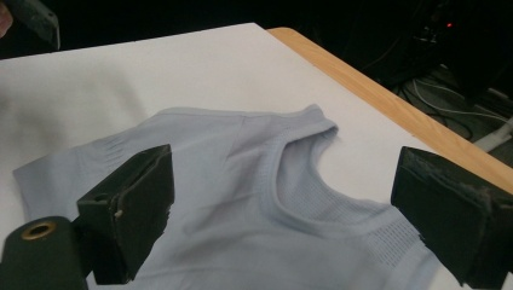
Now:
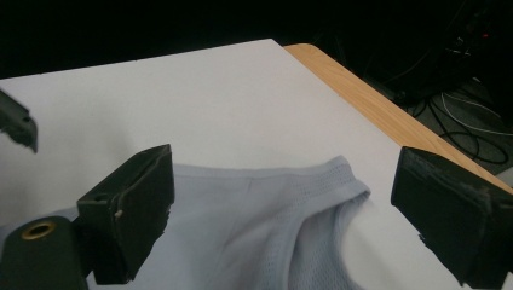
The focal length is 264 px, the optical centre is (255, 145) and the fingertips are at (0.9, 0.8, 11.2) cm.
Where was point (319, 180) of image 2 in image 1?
[298, 120]
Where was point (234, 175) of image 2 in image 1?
[230, 114]
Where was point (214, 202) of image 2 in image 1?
[217, 131]
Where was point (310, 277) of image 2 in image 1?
[293, 187]
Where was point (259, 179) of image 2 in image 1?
[250, 117]
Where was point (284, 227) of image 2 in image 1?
[272, 151]
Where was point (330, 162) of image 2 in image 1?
[306, 108]
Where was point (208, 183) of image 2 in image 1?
[211, 118]
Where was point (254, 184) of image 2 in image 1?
[247, 120]
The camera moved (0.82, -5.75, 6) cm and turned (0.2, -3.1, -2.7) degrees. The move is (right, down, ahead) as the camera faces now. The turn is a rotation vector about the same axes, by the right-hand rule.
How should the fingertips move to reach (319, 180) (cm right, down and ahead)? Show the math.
Match in image 1: (298, 120)
Lens distortion: small
Corrected for the turn = (298, 120) rotated by (-0.2, 3.1, 2.7) degrees = (314, 123)
Disparity in y = 123 − 180 = -57 px
Pixels from centre = 123 − 145 = -22 px
Depth = (focal length × move down − pixels from centre × move ahead) ÷ disparity = (264 × (-5.75) − (-22) × 6) ÷ (-57) = (-1518 − (-132)) ÷ (-57) = -1386 ÷ (-57) = 24.3 cm
Right of the camera = (x − centre x) × depth ÷ focal length = (319 − 255) × 24.3 ÷ 264 = 5.9 cm
Down from the camera = (y − centre y) × depth ÷ focal length = (180 − 145) × 24.3 ÷ 264 = 3.2 cm
Offset = (right, down, depth) − fingertips = (5.9, 3.2, 24.3) − (0.9, 0.8, 11.2) = (5.0, 2.4, 13.1) cm
Between the fingers? no
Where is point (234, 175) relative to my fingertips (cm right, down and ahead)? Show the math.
Match in image 1: (230, 114)
Lens distortion: small
Corrected for the turn = (230, 114) rotated by (-0.2, 3.1, 2.7) degrees = (246, 114)
Disparity in y = 114 − 175 = -61 px
Pixels from centre = 114 − 145 = -31 px
Depth = (focal length × move down − pixels from centre × move ahead) ÷ disparity = (264 × (-5.75) − (-31) × 6) ÷ (-61) = (-1518 − (-186)) ÷ (-61) = -1332 ÷ (-61) = 21.8 cm
Right of the camera = (x − centre x) × depth ÷ focal length = (234 − 255) × 21.8 ÷ 264 = -1.7 cm
Down from the camera = (y − centre y) × depth ÷ focal length = (175 − 145) × 21.8 ÷ 264 = 2.5 cm
Offset = (right, down, depth) − fingertips = (-1.7, 2.5, 21.8) − (0.9, 0.8, 11.2) = (-2.6, 1.7, 10.6) cm
Between the fingers? no
